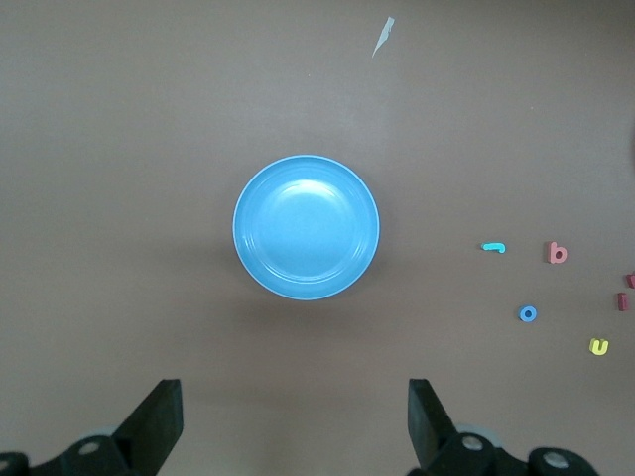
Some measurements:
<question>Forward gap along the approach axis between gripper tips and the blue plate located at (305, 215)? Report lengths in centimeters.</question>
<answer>37.8 cm</answer>
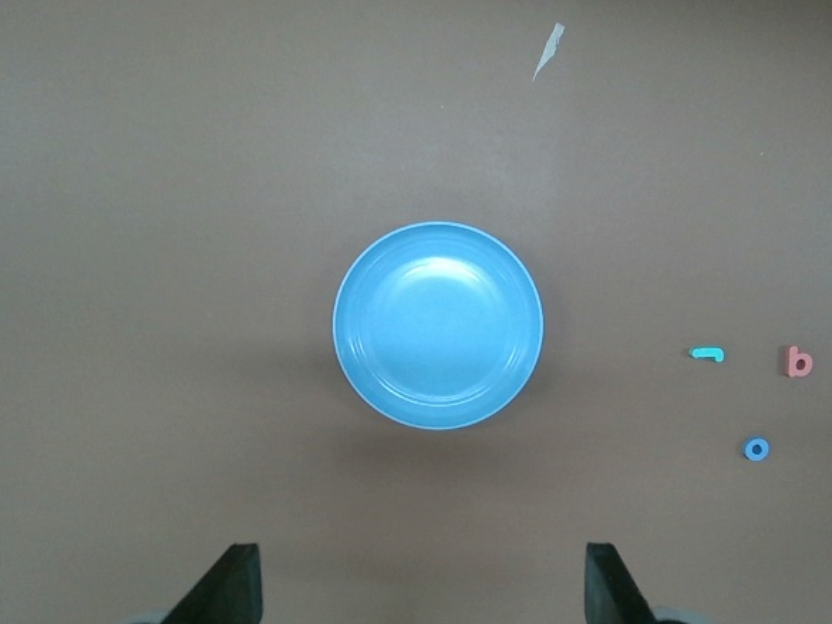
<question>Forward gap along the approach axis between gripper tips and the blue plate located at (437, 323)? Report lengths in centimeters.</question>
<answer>37.8 cm</answer>
